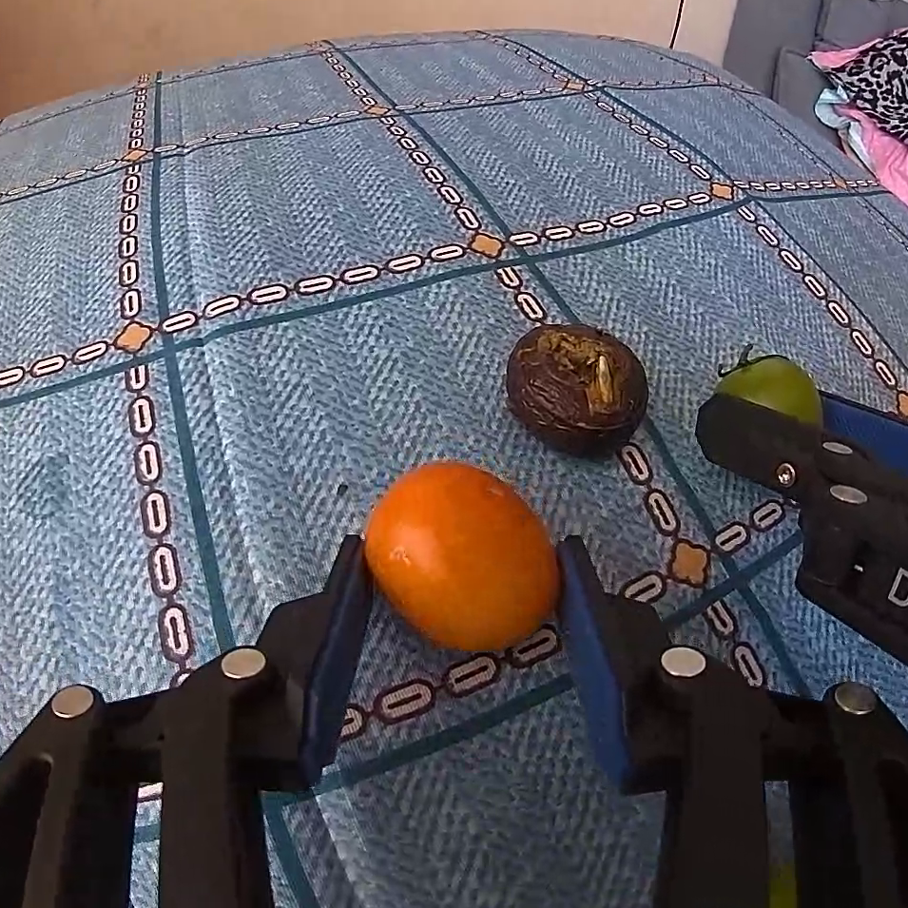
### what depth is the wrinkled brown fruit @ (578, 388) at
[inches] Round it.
6 in.

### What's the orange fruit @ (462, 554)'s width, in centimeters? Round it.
4 cm.

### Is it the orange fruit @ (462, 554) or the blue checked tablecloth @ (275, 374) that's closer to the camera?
The orange fruit.

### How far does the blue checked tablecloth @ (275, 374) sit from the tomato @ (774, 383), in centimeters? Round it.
14 cm.

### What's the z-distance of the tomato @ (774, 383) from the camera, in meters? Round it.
0.14 m.

